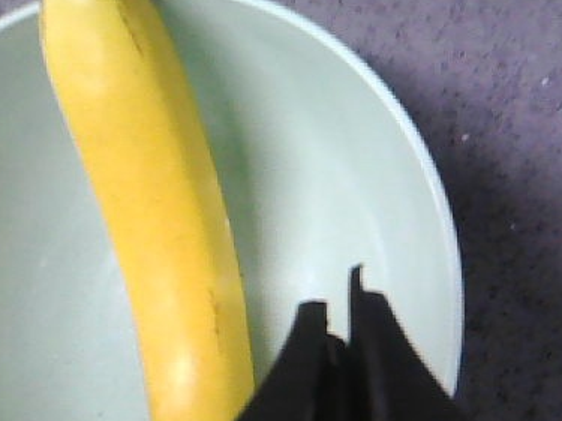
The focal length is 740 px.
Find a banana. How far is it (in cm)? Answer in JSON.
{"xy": [114, 66], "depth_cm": 21.9}
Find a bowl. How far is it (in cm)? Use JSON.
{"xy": [0, 409], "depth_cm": 26.6}
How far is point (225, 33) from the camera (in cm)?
24.9
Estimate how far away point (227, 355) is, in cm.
25.1
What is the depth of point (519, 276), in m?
0.294
